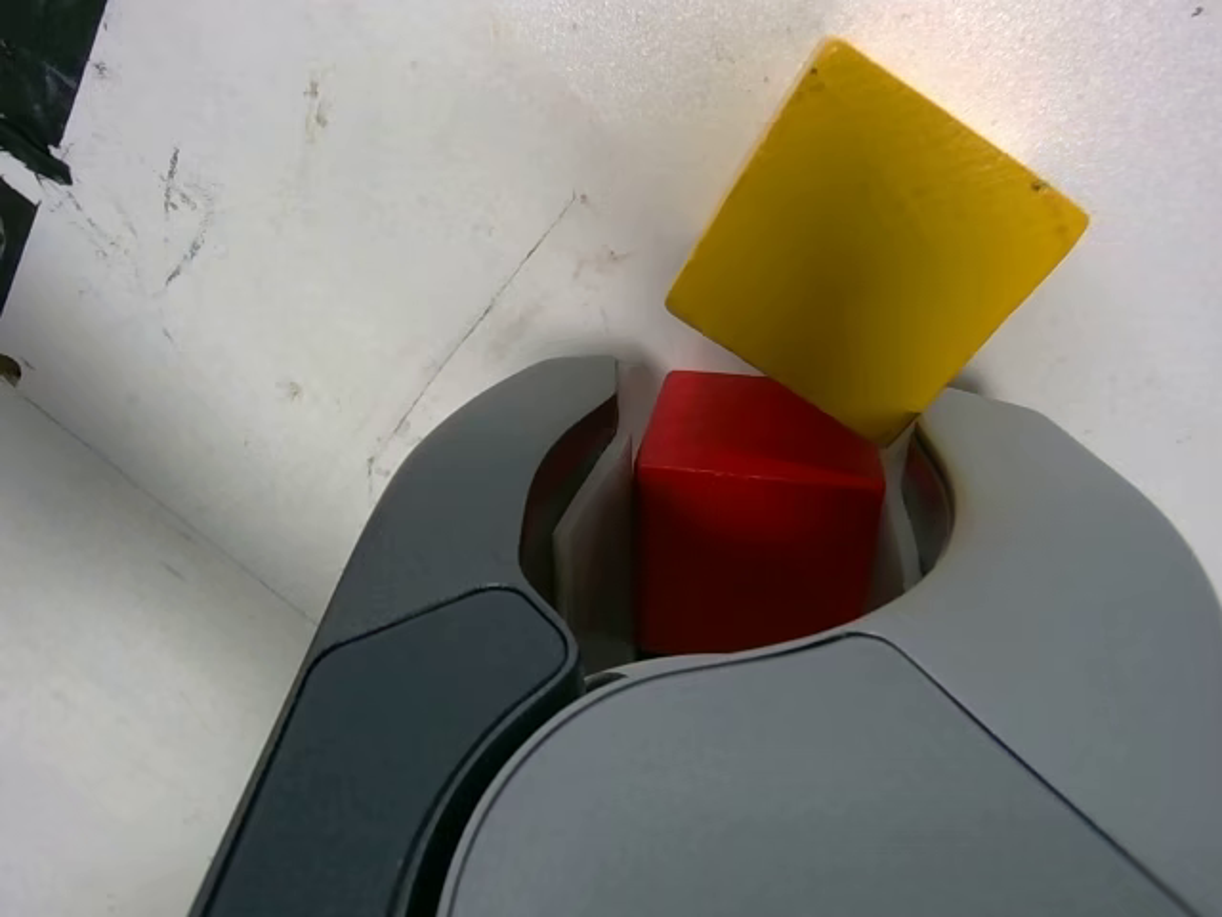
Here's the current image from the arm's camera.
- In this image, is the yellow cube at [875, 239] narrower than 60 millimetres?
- yes
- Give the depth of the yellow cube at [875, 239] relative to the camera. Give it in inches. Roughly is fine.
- 4 inches
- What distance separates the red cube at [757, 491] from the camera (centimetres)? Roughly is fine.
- 11 centimetres
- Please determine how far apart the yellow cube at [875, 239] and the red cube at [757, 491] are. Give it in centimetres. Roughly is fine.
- 4 centimetres
